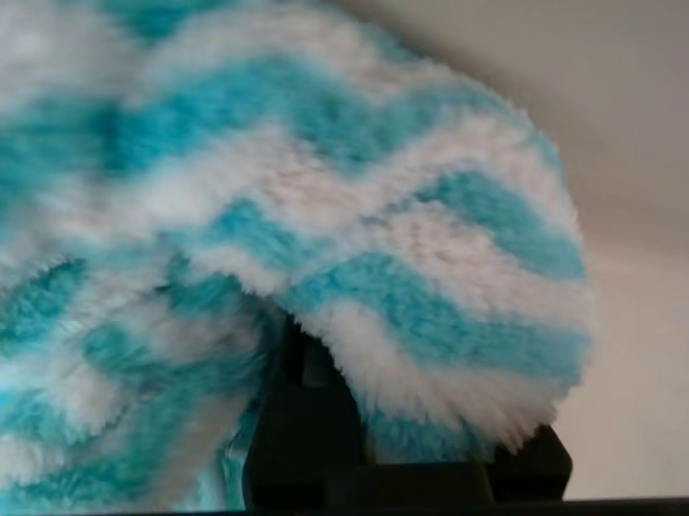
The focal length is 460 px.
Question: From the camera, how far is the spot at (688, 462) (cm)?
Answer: 17.0 cm

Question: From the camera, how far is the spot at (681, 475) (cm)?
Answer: 17.2 cm

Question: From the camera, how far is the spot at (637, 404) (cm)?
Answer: 16.2 cm

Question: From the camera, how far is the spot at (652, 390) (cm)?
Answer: 15.9 cm

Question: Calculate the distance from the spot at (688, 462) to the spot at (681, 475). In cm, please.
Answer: 0.6 cm

